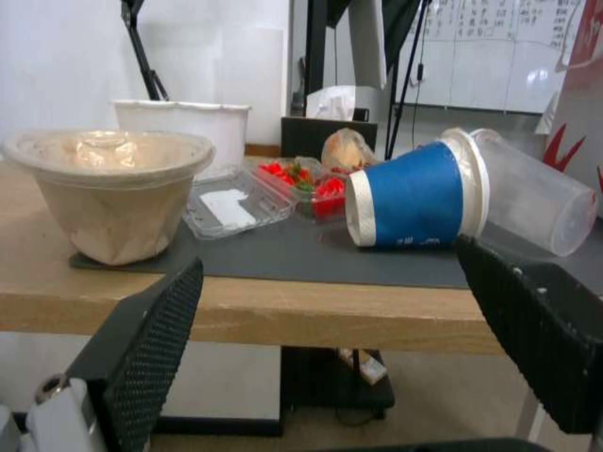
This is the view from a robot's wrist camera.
Is point 458,107 nearer to the camera than point 470,427, or the other way round?
point 470,427
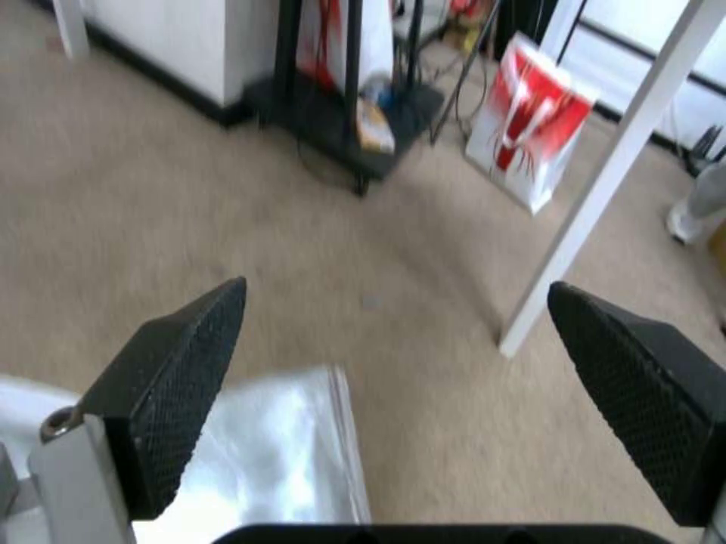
Is point 670,403 nearer to the camera than point 595,503, or the other way round?
point 670,403
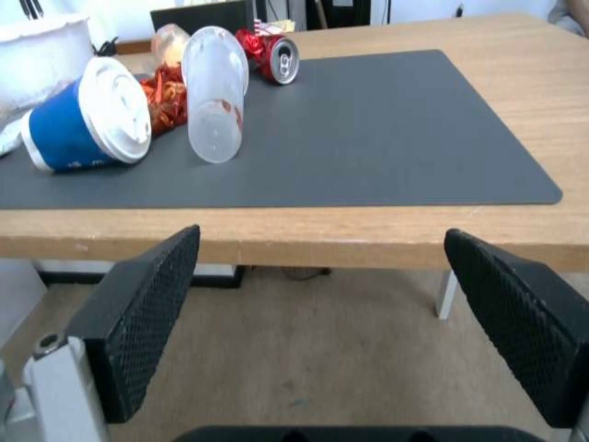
Is point 436,413 nearer to the camera than point 306,48, or the other way round?
point 306,48
